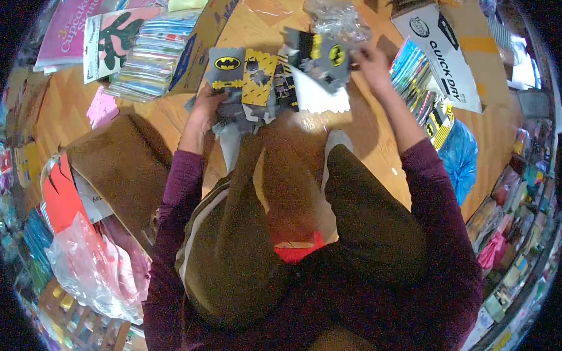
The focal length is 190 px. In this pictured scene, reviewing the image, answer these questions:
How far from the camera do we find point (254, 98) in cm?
42.4

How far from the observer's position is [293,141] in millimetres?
550

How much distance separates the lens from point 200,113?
1.127 ft

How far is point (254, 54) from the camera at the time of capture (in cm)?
38.2

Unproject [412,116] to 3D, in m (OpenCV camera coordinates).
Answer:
(0.242, -0.109, 0.274)

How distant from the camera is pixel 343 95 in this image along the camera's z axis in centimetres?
49.4

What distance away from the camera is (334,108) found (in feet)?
1.66

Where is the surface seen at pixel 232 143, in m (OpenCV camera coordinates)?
(-0.137, -0.088, 0.513)

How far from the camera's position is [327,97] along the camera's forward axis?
1.608ft

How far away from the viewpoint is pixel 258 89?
421 mm

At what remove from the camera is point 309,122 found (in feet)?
1.71
